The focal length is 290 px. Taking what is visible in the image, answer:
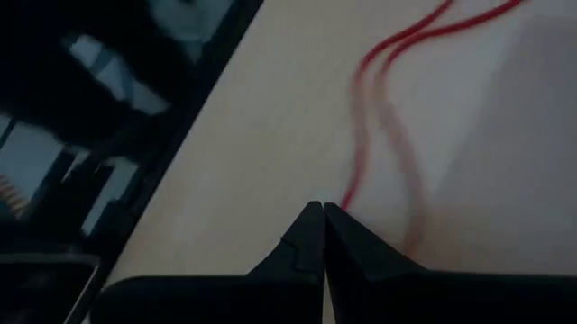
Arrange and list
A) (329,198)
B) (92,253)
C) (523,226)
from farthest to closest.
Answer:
1. (92,253)
2. (329,198)
3. (523,226)

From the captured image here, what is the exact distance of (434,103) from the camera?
0.349ft

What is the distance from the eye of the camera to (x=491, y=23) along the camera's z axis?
0.105m

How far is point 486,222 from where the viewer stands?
0.301 feet

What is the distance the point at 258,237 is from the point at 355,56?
0.086 m

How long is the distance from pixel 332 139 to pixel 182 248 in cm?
8.3

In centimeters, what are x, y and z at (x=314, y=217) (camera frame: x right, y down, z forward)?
(0.7, 1.6, 8.7)

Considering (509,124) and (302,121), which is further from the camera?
(302,121)

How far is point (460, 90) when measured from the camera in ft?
0.342

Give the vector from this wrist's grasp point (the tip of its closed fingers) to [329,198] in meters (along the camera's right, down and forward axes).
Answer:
(0.004, -0.005, 0.004)

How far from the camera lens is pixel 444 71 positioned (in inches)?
4.24

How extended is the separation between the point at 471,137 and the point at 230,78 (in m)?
0.108

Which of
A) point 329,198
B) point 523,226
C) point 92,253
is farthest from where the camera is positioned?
point 92,253

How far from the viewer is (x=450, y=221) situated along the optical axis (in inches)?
3.76

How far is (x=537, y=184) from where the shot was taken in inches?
3.51

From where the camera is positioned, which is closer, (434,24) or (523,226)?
(523,226)

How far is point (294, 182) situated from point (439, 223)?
0.054 metres

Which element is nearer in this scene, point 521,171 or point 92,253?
point 521,171

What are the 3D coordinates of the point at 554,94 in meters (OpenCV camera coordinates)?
(0.084, -0.022, 0.093)

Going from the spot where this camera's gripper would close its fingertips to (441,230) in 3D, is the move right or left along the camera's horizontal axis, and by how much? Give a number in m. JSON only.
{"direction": "right", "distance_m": 0.039}

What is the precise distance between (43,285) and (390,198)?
15.4 centimetres

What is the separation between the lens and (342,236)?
0.074 metres

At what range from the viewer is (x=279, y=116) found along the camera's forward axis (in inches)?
5.11

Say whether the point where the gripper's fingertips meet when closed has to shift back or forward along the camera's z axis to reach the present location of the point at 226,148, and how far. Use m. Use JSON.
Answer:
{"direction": "forward", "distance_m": 0.027}

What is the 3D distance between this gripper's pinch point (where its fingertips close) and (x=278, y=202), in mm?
20

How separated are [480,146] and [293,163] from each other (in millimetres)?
67

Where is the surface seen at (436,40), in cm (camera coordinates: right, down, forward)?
(5.6, -4.7, 11.2)
